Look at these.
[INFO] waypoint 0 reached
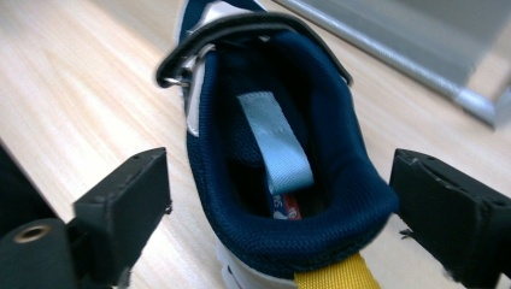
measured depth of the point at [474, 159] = 17.7 cm.
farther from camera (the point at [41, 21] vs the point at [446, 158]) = The point at [41, 21].
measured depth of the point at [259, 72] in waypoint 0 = 12.1 cm.
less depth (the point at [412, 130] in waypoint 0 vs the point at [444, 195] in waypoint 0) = The point at [444, 195] in waypoint 0.
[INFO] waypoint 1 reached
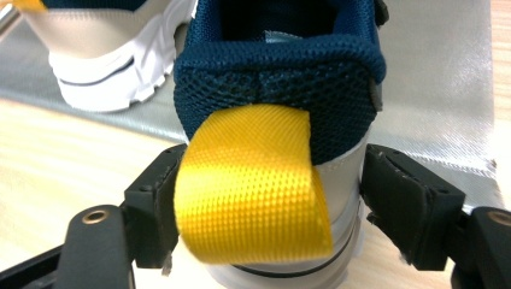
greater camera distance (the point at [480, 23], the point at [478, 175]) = The point at [480, 23].
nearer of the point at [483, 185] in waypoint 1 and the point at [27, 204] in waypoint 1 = The point at [483, 185] in waypoint 1.
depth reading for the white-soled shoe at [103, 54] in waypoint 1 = 17.1 cm.
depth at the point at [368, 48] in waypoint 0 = 21.1 cm.
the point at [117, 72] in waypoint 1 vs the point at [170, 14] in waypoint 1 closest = The point at [117, 72] in waypoint 1.
